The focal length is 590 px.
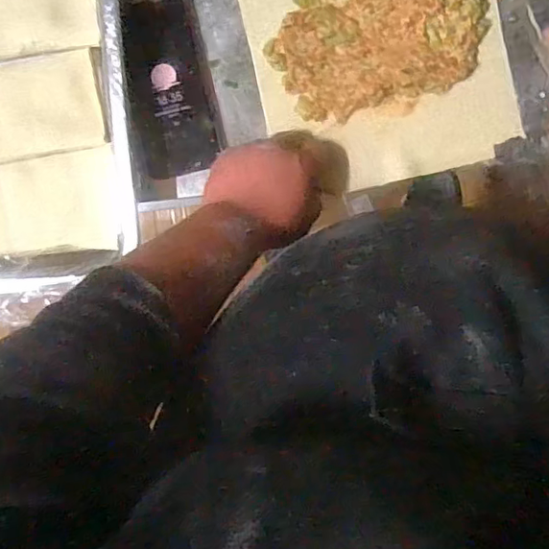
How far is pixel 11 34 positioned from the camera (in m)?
0.53

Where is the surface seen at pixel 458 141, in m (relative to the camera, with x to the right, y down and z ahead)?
(0.171, -0.128, 0.559)

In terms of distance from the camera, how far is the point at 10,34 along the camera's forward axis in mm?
525

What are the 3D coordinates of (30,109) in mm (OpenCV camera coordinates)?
(-234, -159, 535)

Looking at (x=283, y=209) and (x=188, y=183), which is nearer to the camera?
(x=283, y=209)

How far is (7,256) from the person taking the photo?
54.7cm

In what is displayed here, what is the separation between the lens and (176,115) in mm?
544

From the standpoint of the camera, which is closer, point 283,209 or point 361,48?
point 283,209

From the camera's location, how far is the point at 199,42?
0.54 m

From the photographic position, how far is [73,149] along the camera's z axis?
1.771ft

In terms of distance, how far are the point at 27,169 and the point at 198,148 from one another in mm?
165

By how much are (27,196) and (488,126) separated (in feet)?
1.45

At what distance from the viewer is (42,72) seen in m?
0.53

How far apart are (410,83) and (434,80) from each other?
0.02 meters

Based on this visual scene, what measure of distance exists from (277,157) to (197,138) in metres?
0.10

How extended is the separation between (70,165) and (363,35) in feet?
0.98

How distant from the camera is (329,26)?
21.04 inches

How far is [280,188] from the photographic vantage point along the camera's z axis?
0.49 meters

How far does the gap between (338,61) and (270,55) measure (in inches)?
2.50

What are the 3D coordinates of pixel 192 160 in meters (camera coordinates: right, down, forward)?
(-0.081, -0.112, 0.555)

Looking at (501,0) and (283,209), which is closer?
(283,209)
